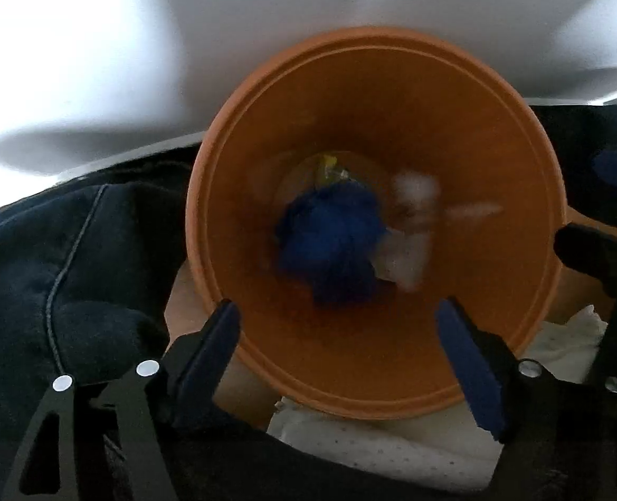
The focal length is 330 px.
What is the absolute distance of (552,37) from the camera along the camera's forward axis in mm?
144

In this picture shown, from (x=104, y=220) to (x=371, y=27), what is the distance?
0.622 feet

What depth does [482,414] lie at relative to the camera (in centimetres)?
7.3

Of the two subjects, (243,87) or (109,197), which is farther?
(109,197)

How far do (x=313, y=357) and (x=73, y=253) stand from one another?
0.159m

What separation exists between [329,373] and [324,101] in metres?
0.179

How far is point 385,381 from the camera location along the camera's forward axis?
0.656ft

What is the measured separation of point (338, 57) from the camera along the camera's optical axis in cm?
15.9

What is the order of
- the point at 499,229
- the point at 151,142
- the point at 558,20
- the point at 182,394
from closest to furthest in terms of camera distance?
the point at 182,394, the point at 558,20, the point at 499,229, the point at 151,142

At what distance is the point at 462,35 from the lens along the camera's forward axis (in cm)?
16.1

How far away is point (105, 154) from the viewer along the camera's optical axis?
0.893ft

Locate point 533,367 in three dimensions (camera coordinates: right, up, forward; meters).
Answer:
(0.059, -0.033, 0.068)

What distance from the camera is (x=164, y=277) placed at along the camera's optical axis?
0.197m

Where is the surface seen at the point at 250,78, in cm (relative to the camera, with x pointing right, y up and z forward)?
(-3.1, 8.6, 14.7)

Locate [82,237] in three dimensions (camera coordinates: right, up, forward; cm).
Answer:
(-13.0, 0.4, 15.4)

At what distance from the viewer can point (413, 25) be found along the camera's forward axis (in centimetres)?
15.1

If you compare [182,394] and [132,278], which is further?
[132,278]

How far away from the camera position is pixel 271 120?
187mm

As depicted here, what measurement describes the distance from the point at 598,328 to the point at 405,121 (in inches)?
10.41

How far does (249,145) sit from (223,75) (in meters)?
0.057

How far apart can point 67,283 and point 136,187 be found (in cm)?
8.9

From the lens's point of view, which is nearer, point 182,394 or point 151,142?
point 182,394

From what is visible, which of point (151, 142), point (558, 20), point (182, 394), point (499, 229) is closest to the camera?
point (182, 394)
